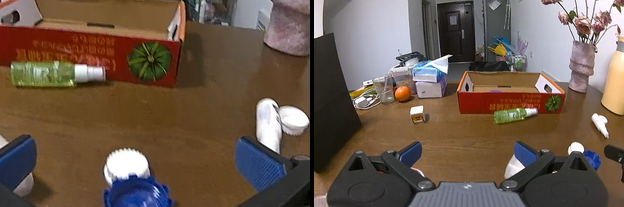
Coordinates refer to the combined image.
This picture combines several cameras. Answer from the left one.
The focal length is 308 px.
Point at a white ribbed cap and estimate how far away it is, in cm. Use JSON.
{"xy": [126, 167], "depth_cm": 26.2}
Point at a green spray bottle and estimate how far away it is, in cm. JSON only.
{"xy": [54, 74], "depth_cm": 39.8}
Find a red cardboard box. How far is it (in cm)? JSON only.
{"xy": [74, 53], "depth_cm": 42.4}
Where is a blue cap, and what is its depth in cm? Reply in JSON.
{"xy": [137, 201], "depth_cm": 22.8}
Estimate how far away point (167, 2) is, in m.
0.602
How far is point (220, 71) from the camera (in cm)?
48.6
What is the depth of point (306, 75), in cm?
49.3
